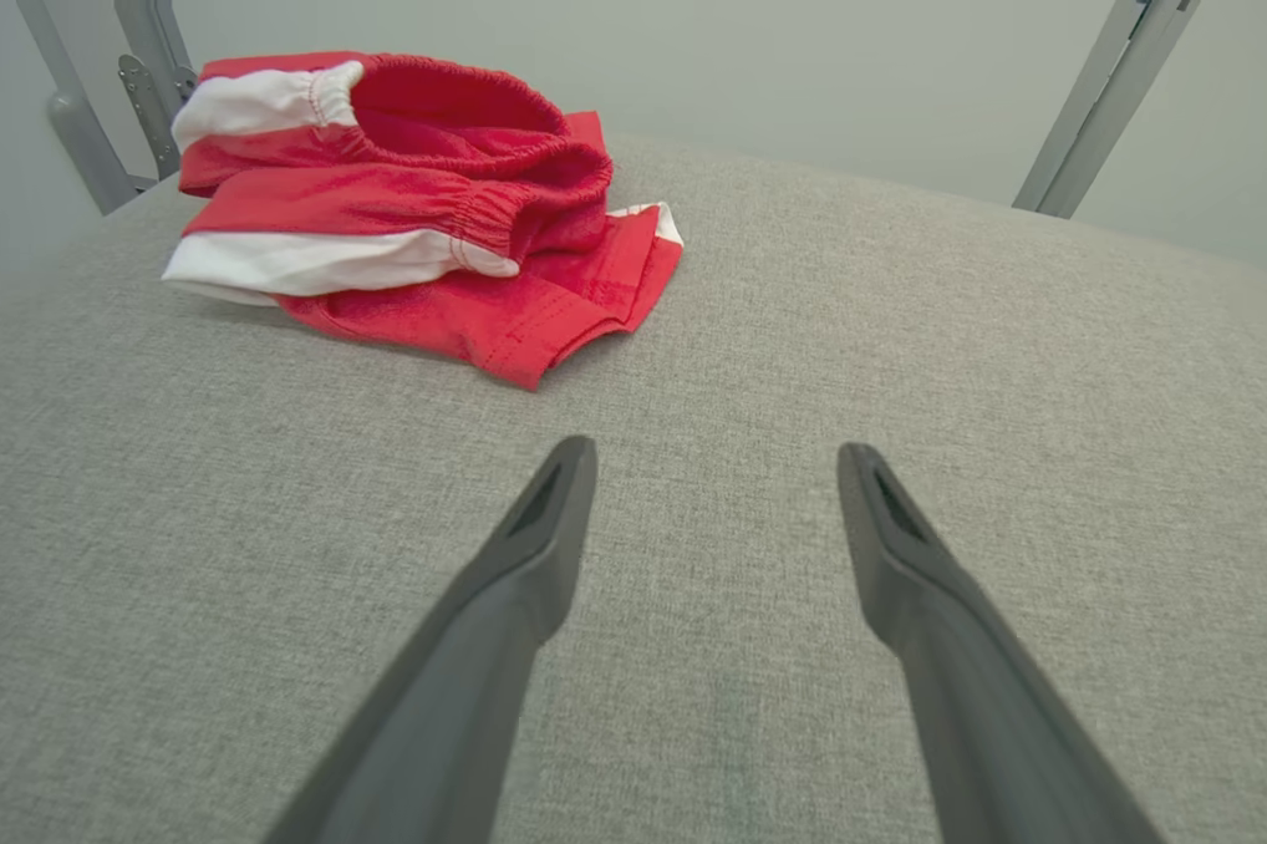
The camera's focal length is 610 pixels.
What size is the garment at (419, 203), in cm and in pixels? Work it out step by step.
Actual size ≈ 19.9 cm
Edge pixels: (175, 137), (671, 273)
Size in pixels = √((671 − 175)² + (273 − 137)²) = 514 px
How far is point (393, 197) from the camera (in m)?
0.188
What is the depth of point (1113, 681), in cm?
16.1
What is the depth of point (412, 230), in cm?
19.1
